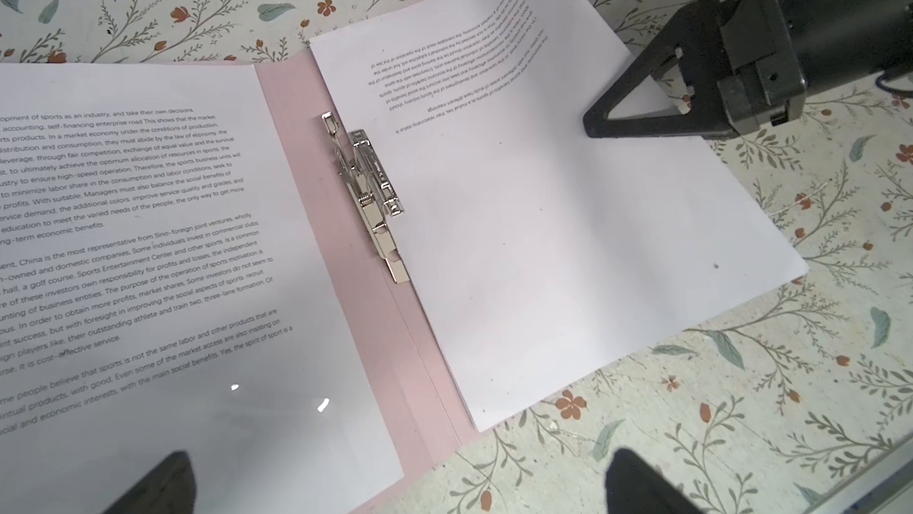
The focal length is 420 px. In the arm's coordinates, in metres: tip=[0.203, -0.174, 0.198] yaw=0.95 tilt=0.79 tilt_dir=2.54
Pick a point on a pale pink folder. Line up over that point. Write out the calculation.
Pale pink folder: pixel (420, 404)
Going straight down, the gripper lands at: (399, 421)
Gap right in the picture: about 0.014 m
Gap up in the picture: about 0.008 m
Picture right, in the arm's axes = (cos(yaw), sin(yaw)) = (cos(0.95), sin(0.95)) = (0.582, 0.813)
Picture up, in the arm's axes = (-sin(yaw), cos(yaw)) = (-0.813, 0.582)
Move = gap right * picture right + gap up * picture up = 0.014 * (0.582, 0.813) + 0.008 * (-0.813, 0.582) = (0.002, 0.016) m
Goal = tip + move = (0.203, -0.174) + (0.002, 0.016) = (0.205, -0.158) m
Length of the move = sqrt(0.002^2 + 0.016^2) = 0.016 m
Lined up already (within 0.02 m)? 0.016 < 0.02, so yes
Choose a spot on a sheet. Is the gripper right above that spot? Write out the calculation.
Sheet: pixel (574, 246)
Going straight down, the gripper lands at: (399, 421)
Gap right in the picture: about 0.127 m
Gap up in the picture: about 0.107 m
Picture right, in the arm's axes = (cos(yaw), sin(yaw)) = (cos(0.95), sin(0.95)) = (0.582, 0.813)
Picture up, in the arm's axes = (-sin(yaw), cos(yaw)) = (-0.813, 0.582)
Move = gap right * picture right + gap up * picture up = 0.127 * (0.582, 0.813) + 0.107 * (-0.813, 0.582) = (-0.013, 0.166) m
Goal = tip + move = (0.203, -0.174) + (-0.013, 0.166) = (0.190, -0.008) m
Length of the move = sqrt((-0.013)^2 + 0.166^2) = 0.167 m
Lined up (within 0.02 m)? 0.167 >= 0.02, so no
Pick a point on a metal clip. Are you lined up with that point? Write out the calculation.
Metal clip: pixel (371, 190)
Going straight down, the gripper lands at: (399, 421)
Gap right in the picture: about -0.019 m
Gap up in the picture: about 0.146 m
Picture right, in the arm's axes = (cos(yaw), sin(yaw)) = (cos(0.95), sin(0.95)) = (0.582, 0.813)
Picture up, in the arm's axes = (-sin(yaw), cos(yaw)) = (-0.813, 0.582)
Move = gap right * picture right + gap up * picture up = -0.019 * (0.582, 0.813) + 0.146 * (-0.813, 0.582) = (-0.130, 0.070) m
Goal = tip + move = (0.203, -0.174) + (-0.130, 0.070) = (0.073, -0.104) m
Length of the move = sqrt((-0.130)^2 + 0.070^2) = 0.148 m
Lined up (within 0.02 m)? 0.148 >= 0.02, so no
